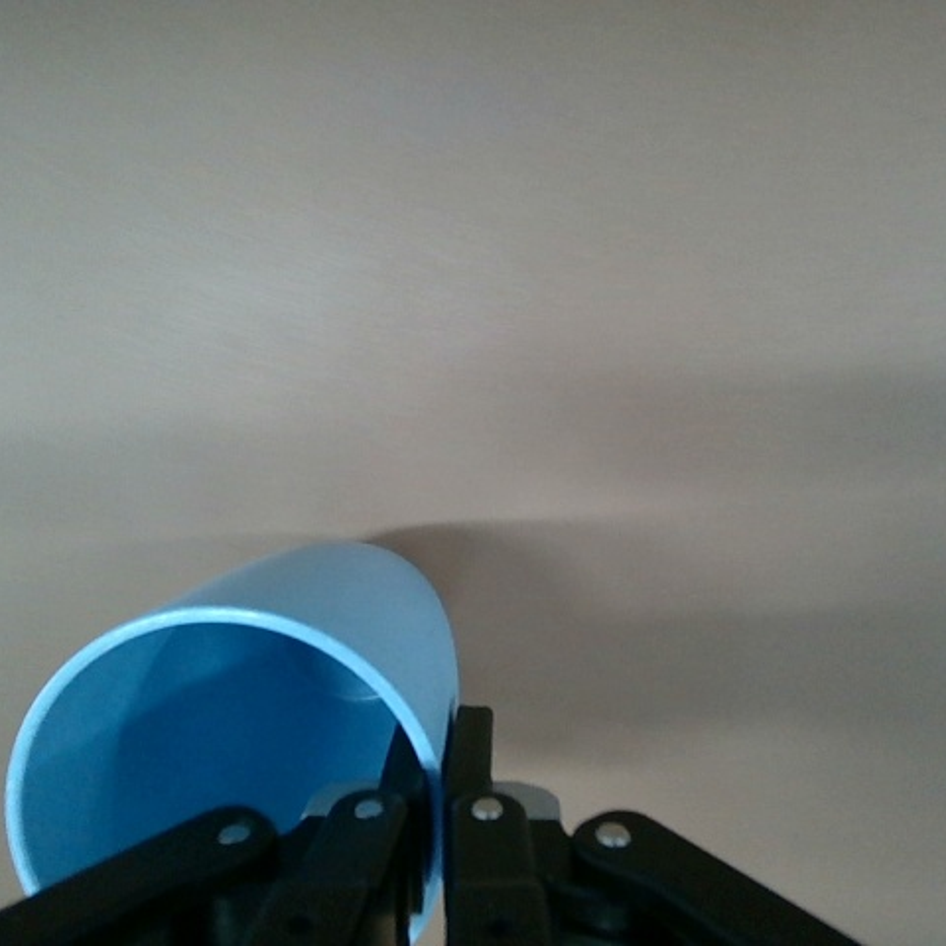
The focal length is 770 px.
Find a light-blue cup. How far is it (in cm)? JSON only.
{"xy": [263, 690], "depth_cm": 21.4}
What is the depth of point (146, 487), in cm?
24.7
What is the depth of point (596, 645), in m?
0.24
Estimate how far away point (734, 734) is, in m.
0.24
